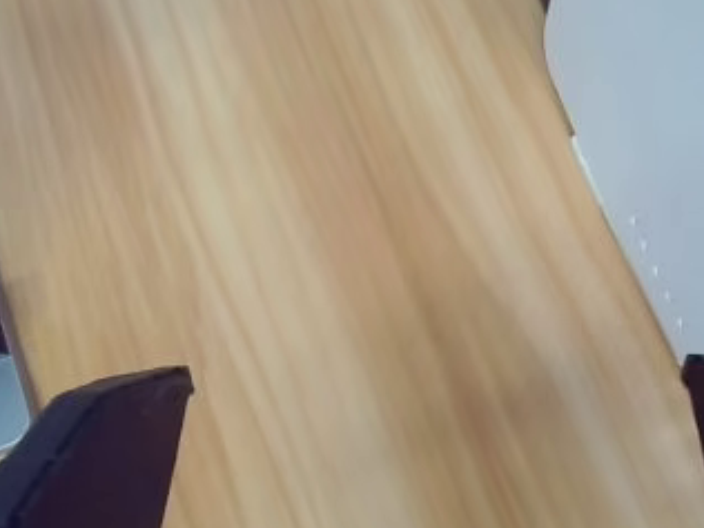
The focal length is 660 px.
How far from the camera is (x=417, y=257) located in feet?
1.00

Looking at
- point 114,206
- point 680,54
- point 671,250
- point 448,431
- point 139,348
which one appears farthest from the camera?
point 114,206

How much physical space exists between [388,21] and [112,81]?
13.7cm

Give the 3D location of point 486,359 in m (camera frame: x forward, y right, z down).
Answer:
(0.285, 0.059, 0.041)

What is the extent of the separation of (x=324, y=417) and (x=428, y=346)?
5.6 centimetres

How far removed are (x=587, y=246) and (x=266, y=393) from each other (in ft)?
0.52

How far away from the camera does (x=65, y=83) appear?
360mm

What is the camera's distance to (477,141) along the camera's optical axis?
12.74 inches

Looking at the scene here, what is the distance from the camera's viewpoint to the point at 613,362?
0.28m

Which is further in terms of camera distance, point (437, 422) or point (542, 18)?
point (542, 18)

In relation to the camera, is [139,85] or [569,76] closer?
[569,76]

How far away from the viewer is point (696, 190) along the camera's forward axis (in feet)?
0.74

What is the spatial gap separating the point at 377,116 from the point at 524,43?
80 millimetres

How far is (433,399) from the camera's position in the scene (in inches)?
11.08

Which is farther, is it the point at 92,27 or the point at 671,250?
the point at 92,27

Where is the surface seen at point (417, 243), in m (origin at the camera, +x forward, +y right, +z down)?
(0.308, 0.030, -0.009)

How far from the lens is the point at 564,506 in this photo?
0.846 feet

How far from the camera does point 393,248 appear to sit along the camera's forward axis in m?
0.31

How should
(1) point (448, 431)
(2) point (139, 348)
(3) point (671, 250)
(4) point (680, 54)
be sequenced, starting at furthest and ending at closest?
1. (2) point (139, 348)
2. (1) point (448, 431)
3. (3) point (671, 250)
4. (4) point (680, 54)

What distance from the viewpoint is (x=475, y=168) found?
1.046 ft

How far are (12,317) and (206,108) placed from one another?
132mm

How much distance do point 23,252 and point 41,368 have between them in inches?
2.22

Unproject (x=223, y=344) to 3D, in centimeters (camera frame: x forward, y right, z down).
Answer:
(30.2, -5.7, 3.6)
